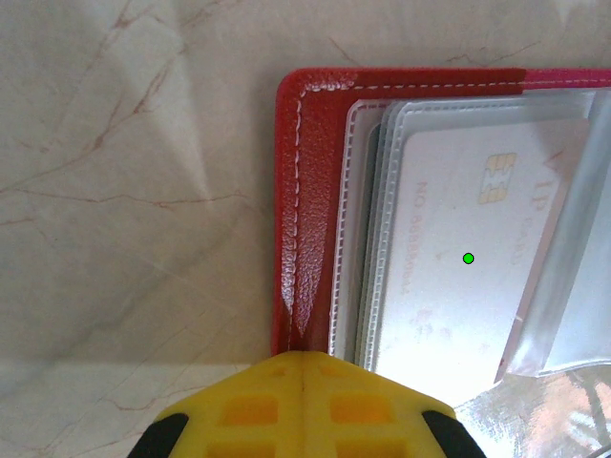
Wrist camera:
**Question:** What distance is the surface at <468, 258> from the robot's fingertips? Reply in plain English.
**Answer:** 4.9 cm away.

